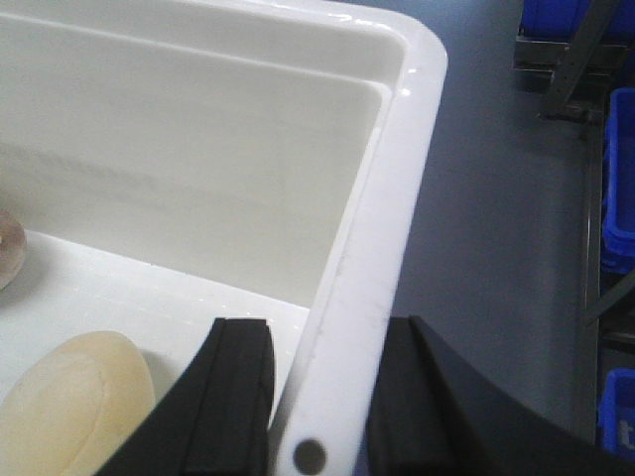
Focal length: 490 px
Does pixel x=554, y=199 or the tan bun at x=74, y=407 sit farther from the camera?
(A) pixel x=554, y=199
(B) the tan bun at x=74, y=407
Answer: (A)
Need the farther of pixel x=76, y=426 and pixel x=526, y=364 from the camera.
(A) pixel x=526, y=364
(B) pixel x=76, y=426
Answer: (A)
Say how far the tan bun at x=74, y=407 is from pixel x=526, y=364.
(A) 1.045 metres
(B) 0.625 metres
Answer: (A)
Find the depth of pixel x=439, y=405.
(A) 0.085 metres
(B) 0.147 metres
(C) 0.254 metres
Answer: (A)
